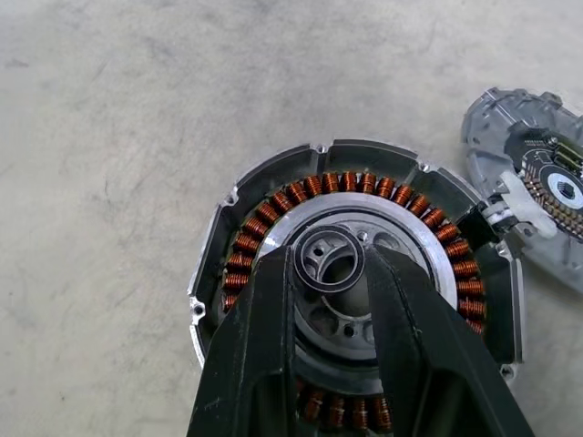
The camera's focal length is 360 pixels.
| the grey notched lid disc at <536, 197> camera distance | 12.3 cm |
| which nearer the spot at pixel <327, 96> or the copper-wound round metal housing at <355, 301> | the copper-wound round metal housing at <355, 301> |
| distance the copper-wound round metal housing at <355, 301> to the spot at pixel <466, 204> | 4.7 cm |
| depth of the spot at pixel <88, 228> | 12.9 cm |
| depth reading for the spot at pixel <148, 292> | 12.1 cm |
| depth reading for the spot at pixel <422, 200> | 11.6 cm |
